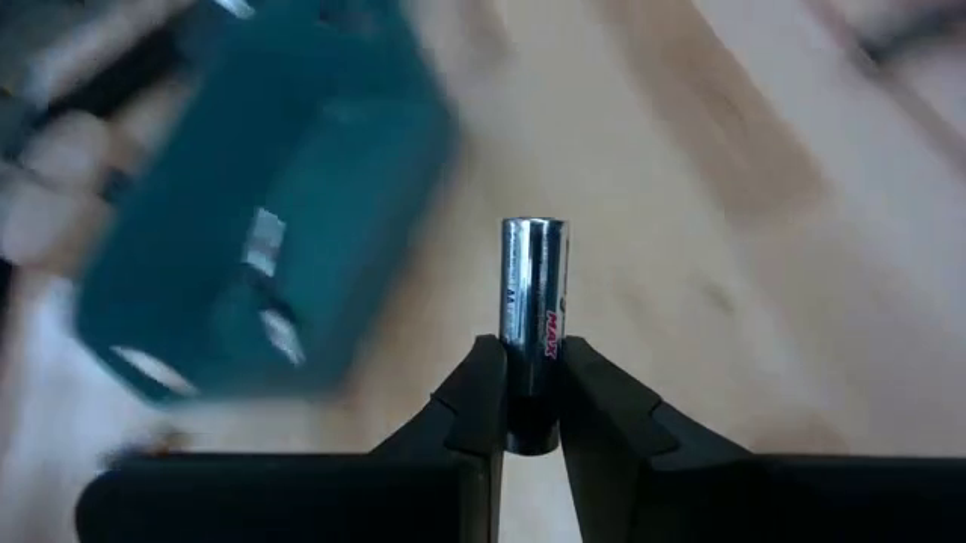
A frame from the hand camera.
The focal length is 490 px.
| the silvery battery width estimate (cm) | 1.3 |
